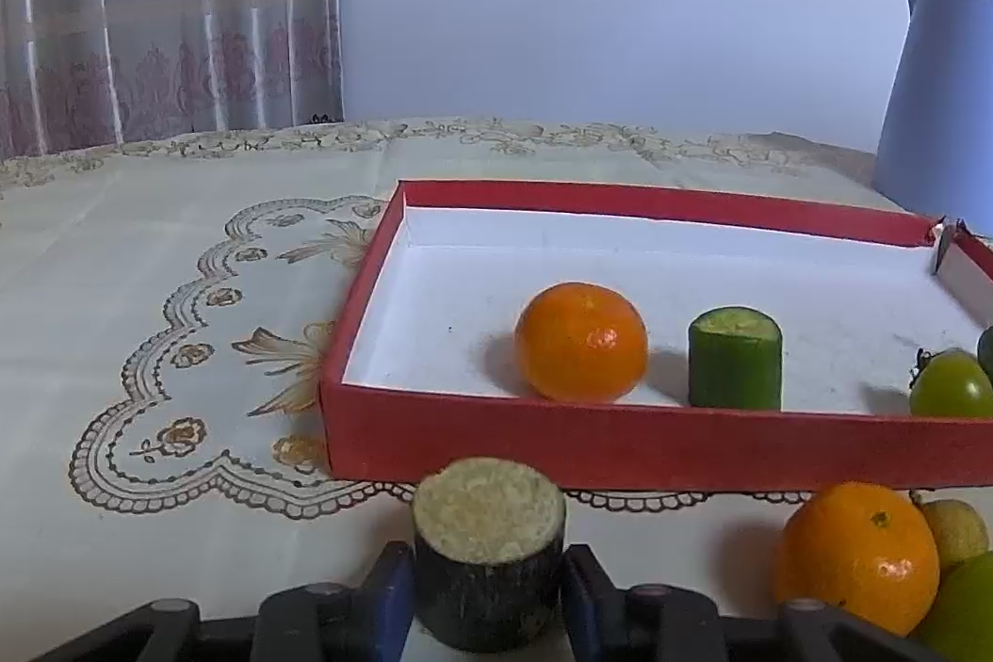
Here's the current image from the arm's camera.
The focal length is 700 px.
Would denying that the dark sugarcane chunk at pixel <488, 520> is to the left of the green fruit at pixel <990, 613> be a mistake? yes
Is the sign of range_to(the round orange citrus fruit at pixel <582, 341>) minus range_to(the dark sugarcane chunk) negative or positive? positive
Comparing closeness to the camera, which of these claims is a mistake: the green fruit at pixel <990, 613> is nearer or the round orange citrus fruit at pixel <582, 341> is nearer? the round orange citrus fruit is nearer
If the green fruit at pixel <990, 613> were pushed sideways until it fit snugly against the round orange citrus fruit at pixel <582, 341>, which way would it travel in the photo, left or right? left
